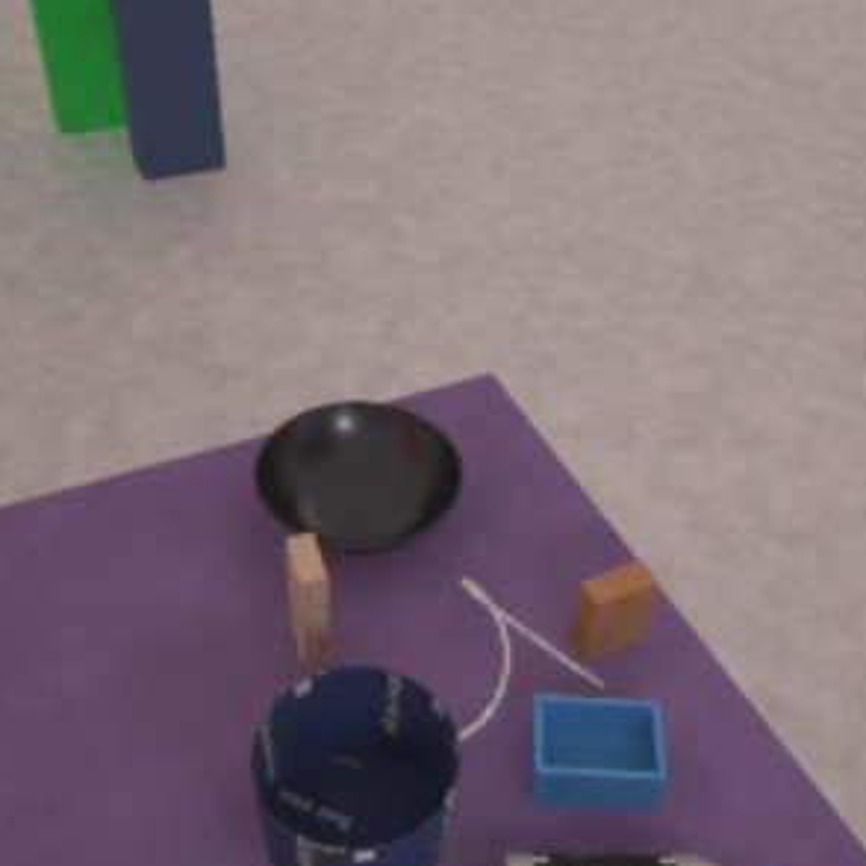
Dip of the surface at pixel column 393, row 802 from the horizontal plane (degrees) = 0
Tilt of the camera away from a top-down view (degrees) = 47
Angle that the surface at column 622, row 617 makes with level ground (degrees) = 90
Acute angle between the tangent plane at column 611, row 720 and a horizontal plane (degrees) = 87
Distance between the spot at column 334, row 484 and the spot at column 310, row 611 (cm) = 18
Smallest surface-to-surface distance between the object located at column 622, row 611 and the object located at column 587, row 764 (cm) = 5
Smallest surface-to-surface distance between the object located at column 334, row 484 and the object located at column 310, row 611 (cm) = 3
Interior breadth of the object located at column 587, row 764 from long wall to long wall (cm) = 5
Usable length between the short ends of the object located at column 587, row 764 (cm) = 7
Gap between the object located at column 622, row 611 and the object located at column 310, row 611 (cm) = 17
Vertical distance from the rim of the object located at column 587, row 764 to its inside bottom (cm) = 4
